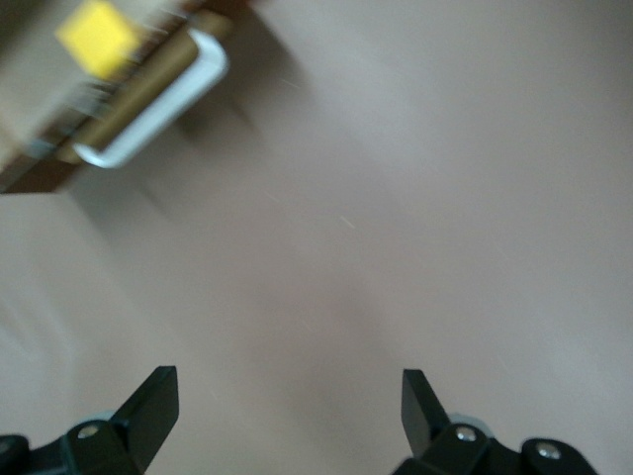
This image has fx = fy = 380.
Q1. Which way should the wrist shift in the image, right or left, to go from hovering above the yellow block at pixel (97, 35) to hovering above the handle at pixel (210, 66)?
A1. right

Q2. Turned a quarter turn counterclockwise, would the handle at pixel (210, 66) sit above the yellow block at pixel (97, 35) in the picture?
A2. yes

